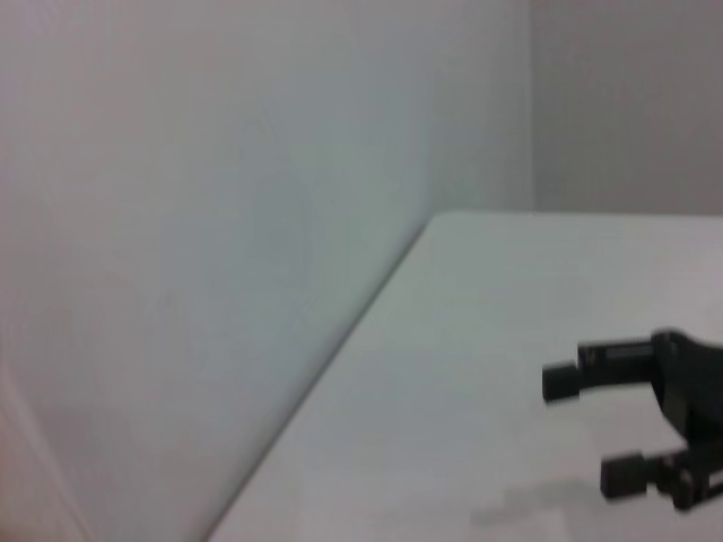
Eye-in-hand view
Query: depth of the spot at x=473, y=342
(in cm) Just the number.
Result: 59.8
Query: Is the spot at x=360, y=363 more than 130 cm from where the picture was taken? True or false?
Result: False.
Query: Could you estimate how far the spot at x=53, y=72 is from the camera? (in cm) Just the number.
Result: 33.2
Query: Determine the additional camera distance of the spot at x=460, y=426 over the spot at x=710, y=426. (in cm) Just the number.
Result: 18.3
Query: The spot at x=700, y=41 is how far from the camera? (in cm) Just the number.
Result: 100.6
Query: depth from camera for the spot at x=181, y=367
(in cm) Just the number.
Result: 43.8
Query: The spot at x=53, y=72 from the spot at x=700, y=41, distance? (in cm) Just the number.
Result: 96.5
